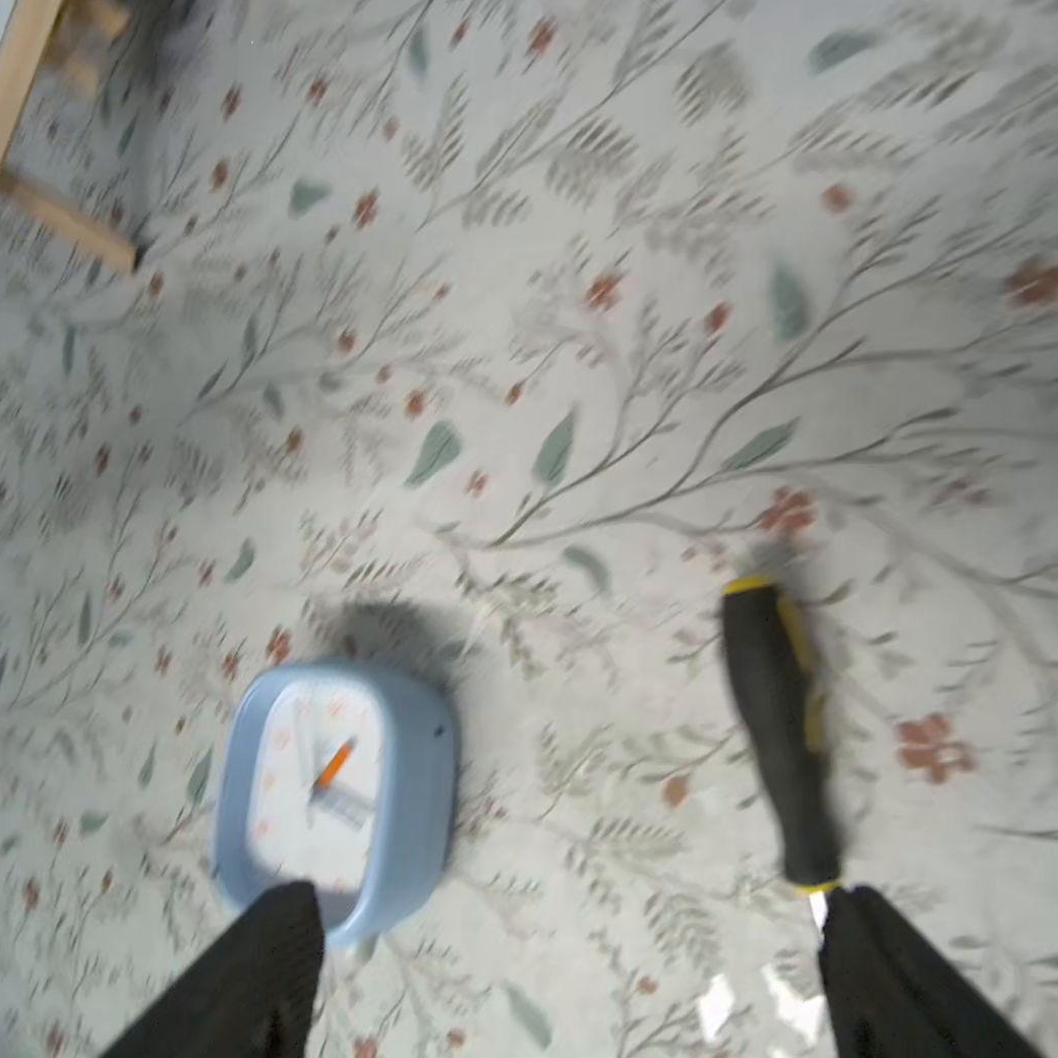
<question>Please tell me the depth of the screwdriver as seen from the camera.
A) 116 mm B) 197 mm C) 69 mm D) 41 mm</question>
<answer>B</answer>
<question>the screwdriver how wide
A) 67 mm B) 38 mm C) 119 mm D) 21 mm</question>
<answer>D</answer>
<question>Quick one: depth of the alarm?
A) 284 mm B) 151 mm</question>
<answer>A</answer>
